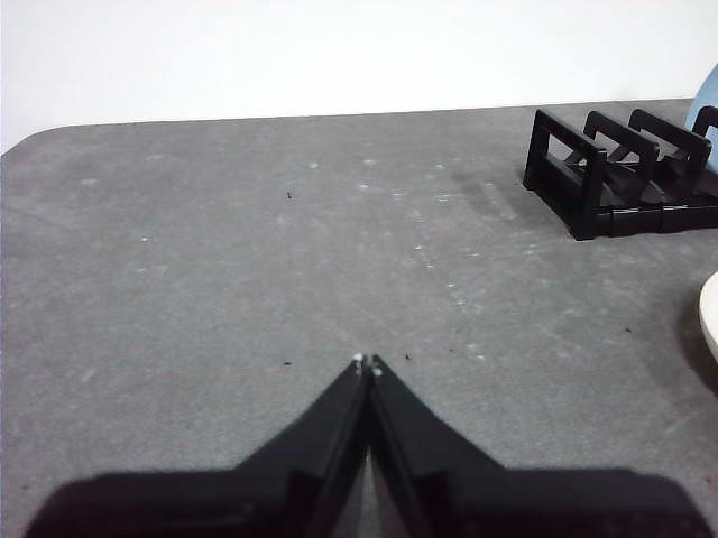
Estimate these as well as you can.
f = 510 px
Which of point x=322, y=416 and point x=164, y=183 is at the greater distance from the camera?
point x=164, y=183
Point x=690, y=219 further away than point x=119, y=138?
no
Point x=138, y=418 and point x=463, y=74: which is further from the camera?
point x=463, y=74
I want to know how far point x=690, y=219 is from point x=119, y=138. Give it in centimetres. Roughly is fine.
64
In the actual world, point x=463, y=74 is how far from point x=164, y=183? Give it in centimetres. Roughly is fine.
44
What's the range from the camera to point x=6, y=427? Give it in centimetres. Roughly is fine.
26
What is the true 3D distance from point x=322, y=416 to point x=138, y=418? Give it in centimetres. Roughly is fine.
21
